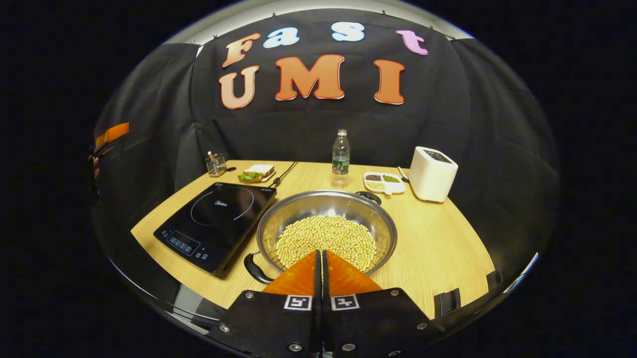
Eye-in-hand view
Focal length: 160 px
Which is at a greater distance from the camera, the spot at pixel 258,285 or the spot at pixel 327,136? the spot at pixel 327,136
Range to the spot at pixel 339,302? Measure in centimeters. 6.3 centimeters
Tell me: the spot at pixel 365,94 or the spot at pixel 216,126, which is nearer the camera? the spot at pixel 365,94
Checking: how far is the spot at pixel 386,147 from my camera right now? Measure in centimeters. 73.1 centimeters
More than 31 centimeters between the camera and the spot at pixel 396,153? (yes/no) yes
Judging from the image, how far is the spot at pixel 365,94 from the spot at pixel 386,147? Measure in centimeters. 31.8 centimeters
